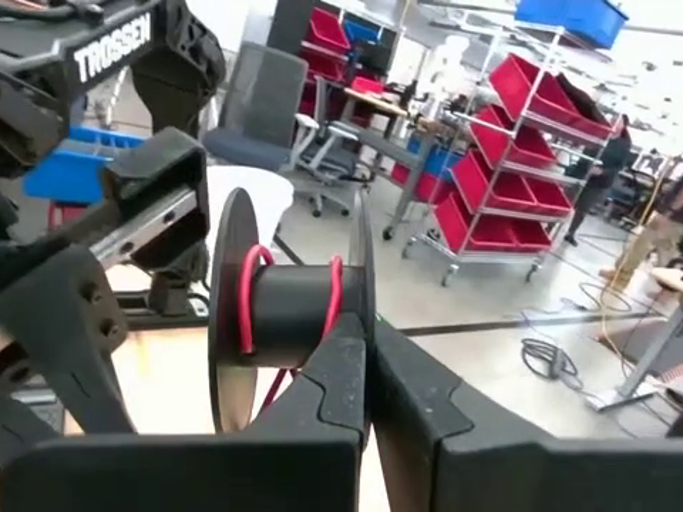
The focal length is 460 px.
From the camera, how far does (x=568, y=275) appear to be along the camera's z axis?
4.450 meters

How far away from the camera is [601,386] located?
2681 mm

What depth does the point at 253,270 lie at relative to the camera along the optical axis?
0.129 m

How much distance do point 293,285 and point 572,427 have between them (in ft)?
8.190

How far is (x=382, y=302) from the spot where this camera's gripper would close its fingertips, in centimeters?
267.4

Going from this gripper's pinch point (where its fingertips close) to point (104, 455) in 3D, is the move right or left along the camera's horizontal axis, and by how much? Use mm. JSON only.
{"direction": "left", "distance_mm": 24}

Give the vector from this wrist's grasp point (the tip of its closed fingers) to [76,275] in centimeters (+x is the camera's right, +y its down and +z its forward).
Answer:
(-8.5, -1.3, 2.3)

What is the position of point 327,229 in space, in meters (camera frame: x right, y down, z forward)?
(-0.109, -0.203, 3.559)

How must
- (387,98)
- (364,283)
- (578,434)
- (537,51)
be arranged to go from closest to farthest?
(364,283) < (578,434) < (537,51) < (387,98)

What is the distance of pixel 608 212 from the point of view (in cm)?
529.6

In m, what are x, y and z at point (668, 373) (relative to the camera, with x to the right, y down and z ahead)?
(1.845, 0.665, 2.660)

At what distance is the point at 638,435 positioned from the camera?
2.333m

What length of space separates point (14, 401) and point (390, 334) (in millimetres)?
103

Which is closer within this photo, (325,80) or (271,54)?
(271,54)

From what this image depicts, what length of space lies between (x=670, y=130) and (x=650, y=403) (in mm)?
2925

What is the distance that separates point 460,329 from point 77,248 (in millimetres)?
2777

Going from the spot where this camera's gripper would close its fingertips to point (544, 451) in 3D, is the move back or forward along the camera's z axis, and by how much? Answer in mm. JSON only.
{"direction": "back", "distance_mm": 71}

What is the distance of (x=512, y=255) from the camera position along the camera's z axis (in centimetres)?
356.5

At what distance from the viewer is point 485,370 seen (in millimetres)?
2438

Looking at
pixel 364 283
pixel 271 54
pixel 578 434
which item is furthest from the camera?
pixel 271 54

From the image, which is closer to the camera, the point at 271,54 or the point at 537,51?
the point at 271,54

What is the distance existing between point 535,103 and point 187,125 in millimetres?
2920

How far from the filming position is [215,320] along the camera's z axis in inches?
4.24

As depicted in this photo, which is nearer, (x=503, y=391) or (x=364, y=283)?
(x=364, y=283)

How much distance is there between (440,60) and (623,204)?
3.121 m

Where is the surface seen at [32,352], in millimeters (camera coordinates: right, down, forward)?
(-87, 27, 124)

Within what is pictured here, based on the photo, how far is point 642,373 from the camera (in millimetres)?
2559
